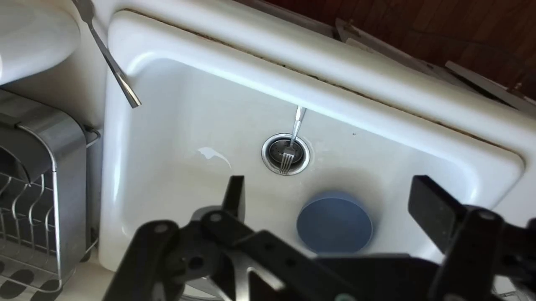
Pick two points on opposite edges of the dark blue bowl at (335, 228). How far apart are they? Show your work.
Actual size ~ 17.2 cm
Edge pixels: (296, 221), (372, 221)
Size in the image = 372 - 296 = 76 px
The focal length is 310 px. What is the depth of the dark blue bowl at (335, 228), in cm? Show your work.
Depth = focal length * actual size / size in the image = 310 * 17.2 / 76 = 70.2 cm
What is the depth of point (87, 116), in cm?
52.2
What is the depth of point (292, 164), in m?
0.749
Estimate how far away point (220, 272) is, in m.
0.116
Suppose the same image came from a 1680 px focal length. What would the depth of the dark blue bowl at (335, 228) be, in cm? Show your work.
Depth = focal length * actual size / size in the image = 1680 * 17.2 / 76 = 380.2 cm
